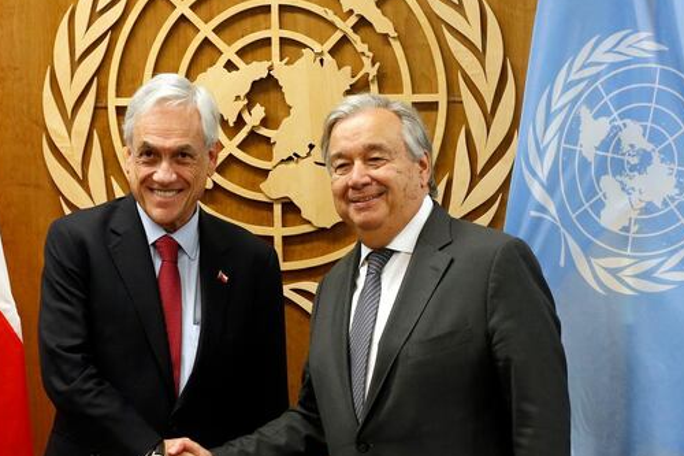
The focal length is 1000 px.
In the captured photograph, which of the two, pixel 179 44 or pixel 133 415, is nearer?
pixel 133 415

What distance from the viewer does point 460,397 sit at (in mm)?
1754

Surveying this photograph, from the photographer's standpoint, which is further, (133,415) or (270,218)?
(270,218)

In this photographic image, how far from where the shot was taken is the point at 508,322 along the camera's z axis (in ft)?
5.69

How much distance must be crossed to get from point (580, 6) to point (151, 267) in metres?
1.15

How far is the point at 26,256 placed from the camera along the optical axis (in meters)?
2.67

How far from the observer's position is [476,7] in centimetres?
275

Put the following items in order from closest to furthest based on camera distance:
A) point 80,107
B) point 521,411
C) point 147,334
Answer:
point 521,411 → point 147,334 → point 80,107

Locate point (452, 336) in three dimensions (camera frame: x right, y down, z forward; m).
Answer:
(0.19, 0.19, 1.76)

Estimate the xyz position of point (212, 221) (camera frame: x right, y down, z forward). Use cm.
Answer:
(-29, -2, 223)

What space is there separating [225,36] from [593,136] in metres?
1.01

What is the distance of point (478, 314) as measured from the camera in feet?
5.78

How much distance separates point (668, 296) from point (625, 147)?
1.13 feet

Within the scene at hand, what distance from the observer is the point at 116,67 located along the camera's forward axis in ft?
8.75

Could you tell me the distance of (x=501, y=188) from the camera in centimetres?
276

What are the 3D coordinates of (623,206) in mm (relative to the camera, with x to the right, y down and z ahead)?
(626, -47, 2301)

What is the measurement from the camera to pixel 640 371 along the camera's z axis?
226 cm

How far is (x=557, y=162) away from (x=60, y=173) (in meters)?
1.27

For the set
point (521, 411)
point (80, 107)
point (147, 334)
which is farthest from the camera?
point (80, 107)

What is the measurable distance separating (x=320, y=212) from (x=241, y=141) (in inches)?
11.2

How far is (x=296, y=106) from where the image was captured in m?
2.68

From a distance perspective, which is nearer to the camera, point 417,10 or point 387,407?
point 387,407

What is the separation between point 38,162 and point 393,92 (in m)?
0.98
